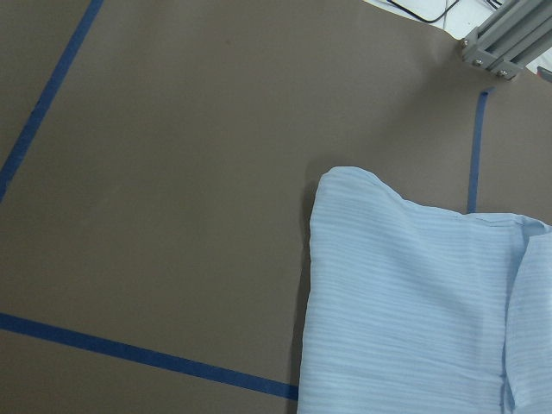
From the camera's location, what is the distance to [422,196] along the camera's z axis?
15.14 inches

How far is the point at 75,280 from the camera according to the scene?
28.9 cm

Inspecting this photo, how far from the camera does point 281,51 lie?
1.277 ft

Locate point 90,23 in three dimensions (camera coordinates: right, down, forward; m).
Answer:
(-0.161, -0.162, 0.348)

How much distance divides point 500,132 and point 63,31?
43.7 cm

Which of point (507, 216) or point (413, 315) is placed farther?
point (507, 216)

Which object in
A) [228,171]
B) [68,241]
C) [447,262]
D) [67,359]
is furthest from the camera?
[447,262]

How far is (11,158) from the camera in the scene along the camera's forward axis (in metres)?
0.302

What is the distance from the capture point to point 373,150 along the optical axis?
38.5 centimetres

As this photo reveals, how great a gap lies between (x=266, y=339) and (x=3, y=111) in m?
0.270

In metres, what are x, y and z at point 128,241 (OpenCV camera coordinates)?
(-0.113, 0.024, 0.306)

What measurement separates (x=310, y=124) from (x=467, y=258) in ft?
0.637

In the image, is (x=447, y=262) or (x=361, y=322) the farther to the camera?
(x=447, y=262)

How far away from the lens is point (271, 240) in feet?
1.097

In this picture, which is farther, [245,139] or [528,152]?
[528,152]

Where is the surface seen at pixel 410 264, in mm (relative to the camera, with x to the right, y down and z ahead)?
(119, 49, 359)

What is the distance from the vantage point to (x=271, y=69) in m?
0.381

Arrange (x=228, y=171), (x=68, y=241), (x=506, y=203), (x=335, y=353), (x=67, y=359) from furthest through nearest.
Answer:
(x=506, y=203) → (x=228, y=171) → (x=335, y=353) → (x=68, y=241) → (x=67, y=359)

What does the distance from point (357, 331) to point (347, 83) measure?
236 millimetres

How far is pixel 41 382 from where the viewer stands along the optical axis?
0.876 feet

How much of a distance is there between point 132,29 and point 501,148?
1.261 feet

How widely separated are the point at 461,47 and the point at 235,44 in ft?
0.842

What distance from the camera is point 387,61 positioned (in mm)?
419
